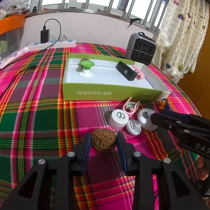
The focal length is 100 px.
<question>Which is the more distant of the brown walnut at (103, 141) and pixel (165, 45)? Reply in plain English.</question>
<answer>Pixel (165, 45) is the more distant one.</answer>
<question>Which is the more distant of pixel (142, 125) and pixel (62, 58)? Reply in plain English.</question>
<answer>Pixel (62, 58) is the more distant one.</answer>
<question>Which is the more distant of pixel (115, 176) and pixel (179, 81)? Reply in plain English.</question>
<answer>Pixel (179, 81) is the more distant one.</answer>
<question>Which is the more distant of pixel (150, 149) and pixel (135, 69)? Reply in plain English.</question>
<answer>Pixel (135, 69) is the more distant one.</answer>
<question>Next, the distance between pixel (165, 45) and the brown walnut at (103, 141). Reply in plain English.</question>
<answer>841 mm</answer>
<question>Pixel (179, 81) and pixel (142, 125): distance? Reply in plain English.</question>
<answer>1062 mm</answer>
